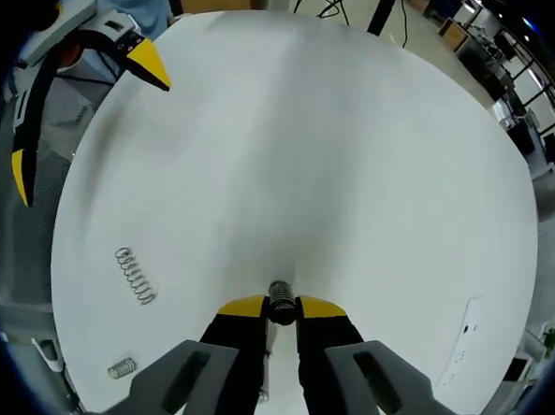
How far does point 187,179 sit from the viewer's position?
158mm

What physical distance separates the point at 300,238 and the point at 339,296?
0.191 feet

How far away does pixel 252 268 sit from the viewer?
0.145 metres

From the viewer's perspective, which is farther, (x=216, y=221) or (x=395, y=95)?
(x=395, y=95)

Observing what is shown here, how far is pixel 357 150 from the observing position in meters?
0.172

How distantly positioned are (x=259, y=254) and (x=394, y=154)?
165 millimetres

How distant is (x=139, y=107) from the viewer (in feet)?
0.572

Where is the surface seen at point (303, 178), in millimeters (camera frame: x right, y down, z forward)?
(22, -25, 163)

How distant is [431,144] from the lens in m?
0.184

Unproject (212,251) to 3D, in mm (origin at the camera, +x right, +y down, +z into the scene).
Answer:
(-50, 35, 146)

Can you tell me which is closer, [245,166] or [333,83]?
[245,166]

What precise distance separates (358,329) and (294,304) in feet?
0.302

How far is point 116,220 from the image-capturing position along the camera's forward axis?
0.478 ft

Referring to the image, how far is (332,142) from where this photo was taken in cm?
17.2

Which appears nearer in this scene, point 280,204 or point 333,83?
point 280,204

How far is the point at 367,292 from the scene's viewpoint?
145 mm

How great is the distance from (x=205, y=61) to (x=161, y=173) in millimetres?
164
